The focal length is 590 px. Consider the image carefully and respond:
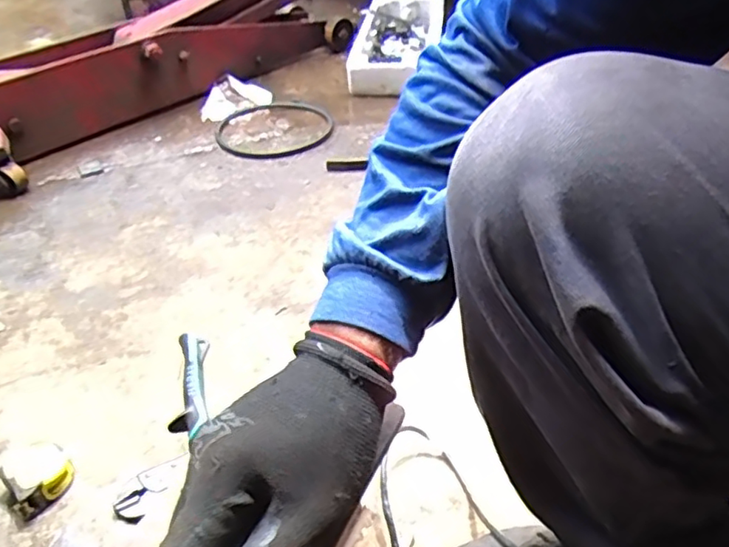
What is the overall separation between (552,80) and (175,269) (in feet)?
2.801

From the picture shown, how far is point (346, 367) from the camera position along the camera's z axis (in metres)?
0.325

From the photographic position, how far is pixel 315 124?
1.445 m

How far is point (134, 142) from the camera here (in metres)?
1.383

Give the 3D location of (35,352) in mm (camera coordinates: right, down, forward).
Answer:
(-484, 117, 868)

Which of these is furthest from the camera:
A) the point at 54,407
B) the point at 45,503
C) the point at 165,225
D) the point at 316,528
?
the point at 165,225

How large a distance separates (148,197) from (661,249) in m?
1.102

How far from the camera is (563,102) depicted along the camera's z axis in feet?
0.820

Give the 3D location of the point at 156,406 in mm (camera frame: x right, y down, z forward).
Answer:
(-273, 174, 775)

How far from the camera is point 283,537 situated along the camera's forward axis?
0.286 meters

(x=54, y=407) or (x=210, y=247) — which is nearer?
(x=54, y=407)

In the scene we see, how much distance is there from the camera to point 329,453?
301 millimetres

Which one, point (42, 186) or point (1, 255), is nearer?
point (1, 255)

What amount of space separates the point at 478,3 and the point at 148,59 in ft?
4.285

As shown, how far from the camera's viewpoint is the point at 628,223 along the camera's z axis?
239mm

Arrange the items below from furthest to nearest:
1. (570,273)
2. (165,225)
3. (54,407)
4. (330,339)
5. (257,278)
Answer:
1. (165,225)
2. (257,278)
3. (54,407)
4. (330,339)
5. (570,273)

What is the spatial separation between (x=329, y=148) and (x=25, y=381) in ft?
2.598

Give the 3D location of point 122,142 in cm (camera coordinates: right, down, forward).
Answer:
(-56.5, -30.6, 137.7)

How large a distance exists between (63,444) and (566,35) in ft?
2.304

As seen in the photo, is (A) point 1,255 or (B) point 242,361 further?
(A) point 1,255

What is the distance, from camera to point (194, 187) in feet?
4.032

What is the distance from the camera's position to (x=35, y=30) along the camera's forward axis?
1.996 meters

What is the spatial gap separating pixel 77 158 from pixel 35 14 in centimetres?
117.3
